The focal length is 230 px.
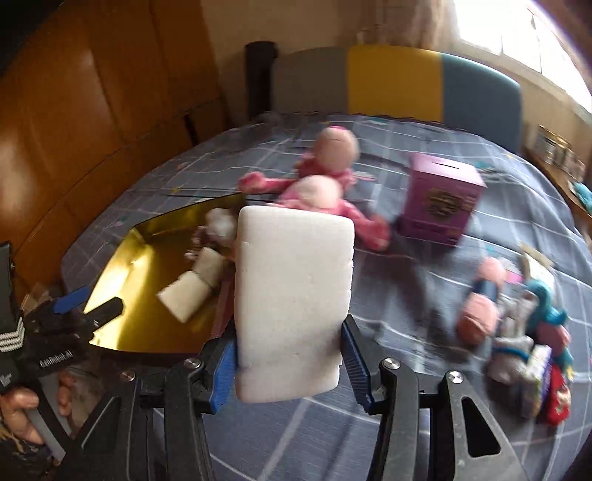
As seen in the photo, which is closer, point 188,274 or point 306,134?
point 188,274

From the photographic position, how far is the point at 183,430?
0.044 meters

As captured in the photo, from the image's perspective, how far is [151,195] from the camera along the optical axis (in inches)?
23.44

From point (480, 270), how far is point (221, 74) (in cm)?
161.1

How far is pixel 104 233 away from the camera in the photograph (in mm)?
524

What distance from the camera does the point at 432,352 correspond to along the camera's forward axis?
0.199 metres

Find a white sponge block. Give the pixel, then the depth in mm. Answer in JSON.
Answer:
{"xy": [292, 296], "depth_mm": 98}

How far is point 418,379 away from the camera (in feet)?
0.208

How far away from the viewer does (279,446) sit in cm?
15.8

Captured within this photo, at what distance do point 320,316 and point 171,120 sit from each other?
50.83 inches

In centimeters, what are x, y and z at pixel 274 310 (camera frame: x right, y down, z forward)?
(-0.7, 2.2, 9.6)

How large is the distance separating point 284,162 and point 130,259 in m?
0.432

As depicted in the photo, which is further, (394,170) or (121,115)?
(121,115)

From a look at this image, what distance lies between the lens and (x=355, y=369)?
0.081 metres

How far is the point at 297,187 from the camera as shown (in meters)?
0.279

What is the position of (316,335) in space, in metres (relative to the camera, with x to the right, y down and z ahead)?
(0.012, 0.036, 0.102)

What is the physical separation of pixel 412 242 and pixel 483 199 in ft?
0.850

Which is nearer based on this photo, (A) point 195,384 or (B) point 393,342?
(A) point 195,384

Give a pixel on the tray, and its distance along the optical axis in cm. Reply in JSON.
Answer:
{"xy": [122, 273], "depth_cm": 35.7}
